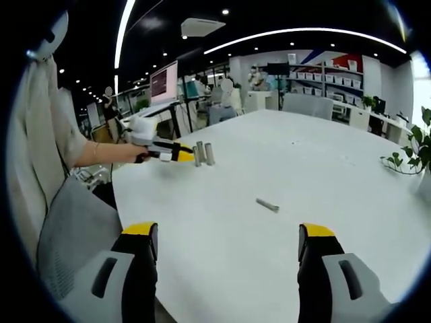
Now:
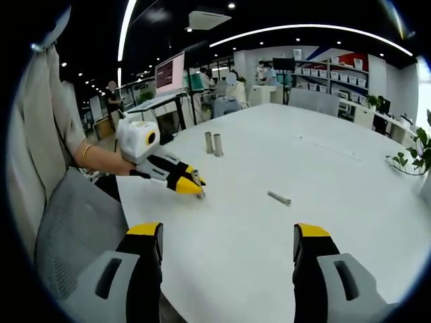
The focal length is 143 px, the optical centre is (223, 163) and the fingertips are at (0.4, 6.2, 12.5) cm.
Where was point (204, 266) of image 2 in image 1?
[196, 270]
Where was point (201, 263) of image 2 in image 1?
[193, 267]
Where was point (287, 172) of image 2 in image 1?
[277, 179]
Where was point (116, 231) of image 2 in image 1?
[113, 237]
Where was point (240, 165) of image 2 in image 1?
[230, 174]
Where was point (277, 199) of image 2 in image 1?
[265, 206]
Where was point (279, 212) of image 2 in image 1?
[268, 220]
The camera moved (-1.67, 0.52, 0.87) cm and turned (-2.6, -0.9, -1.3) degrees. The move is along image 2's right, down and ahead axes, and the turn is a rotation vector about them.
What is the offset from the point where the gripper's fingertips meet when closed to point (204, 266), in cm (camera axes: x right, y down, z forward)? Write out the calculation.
Match in image 1: (196, 270)
Lens distortion: too large to triangulate
Depth by eye ≈ 16.3 cm
Right of the camera ≈ -2.7 cm
Down from the camera ≈ 14.6 cm
From the fingertips = (right, down, depth) − fingertips = (-2.7, 14.6, 16.3) − (0.4, 6.2, 12.5) = (-3.1, 8.4, 3.8) cm
Between the fingers? no
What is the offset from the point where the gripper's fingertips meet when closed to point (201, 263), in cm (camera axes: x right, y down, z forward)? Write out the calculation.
Match in image 1: (193, 267)
Lens distortion: too large to triangulate
Depth by eye ≈ 16.8 cm
Right of the camera ≈ -3.1 cm
Down from the camera ≈ 14.4 cm
From the fingertips = (right, down, depth) − fingertips = (-3.1, 14.4, 16.8) − (0.4, 6.2, 12.5) = (-3.5, 8.2, 4.3) cm
Between the fingers? no
